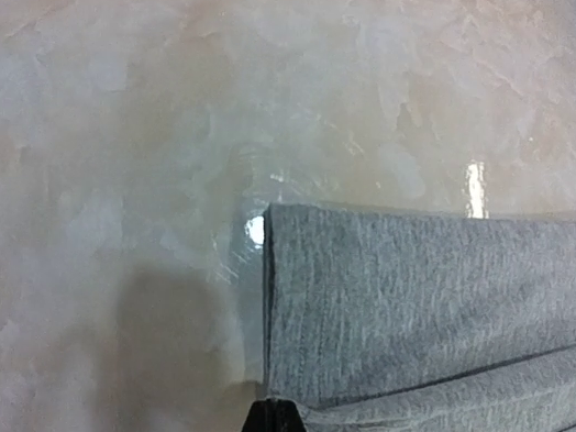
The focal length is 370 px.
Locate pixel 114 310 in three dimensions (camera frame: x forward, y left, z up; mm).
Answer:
(119, 61, -33)

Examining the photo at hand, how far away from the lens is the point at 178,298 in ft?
0.41

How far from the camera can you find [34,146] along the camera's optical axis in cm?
12.3

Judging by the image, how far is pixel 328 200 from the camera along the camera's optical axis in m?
0.14

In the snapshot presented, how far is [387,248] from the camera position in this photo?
138mm

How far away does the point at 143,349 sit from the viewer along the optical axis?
0.12m

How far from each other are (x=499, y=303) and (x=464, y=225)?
39mm

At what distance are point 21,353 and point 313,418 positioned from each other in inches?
4.43

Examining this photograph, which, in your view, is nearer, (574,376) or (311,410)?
(311,410)

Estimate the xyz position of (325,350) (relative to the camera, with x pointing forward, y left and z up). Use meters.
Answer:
(0.129, -0.014, -0.048)

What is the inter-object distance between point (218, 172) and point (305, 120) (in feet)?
0.13

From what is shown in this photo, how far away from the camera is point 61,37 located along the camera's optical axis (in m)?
0.13

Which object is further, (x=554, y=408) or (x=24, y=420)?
(x=554, y=408)

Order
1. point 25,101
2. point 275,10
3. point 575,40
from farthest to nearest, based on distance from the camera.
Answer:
point 575,40
point 275,10
point 25,101

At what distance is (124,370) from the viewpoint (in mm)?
116

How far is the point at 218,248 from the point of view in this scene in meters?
0.13

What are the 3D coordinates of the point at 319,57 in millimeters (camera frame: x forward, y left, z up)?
(150, -14, 68)

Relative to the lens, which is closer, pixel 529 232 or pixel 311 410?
pixel 311 410

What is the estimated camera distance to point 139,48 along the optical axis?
0.449ft

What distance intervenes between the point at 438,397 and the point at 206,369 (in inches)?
3.62

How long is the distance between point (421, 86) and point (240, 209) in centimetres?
10.0

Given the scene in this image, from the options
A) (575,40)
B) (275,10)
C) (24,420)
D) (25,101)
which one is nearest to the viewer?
(24,420)
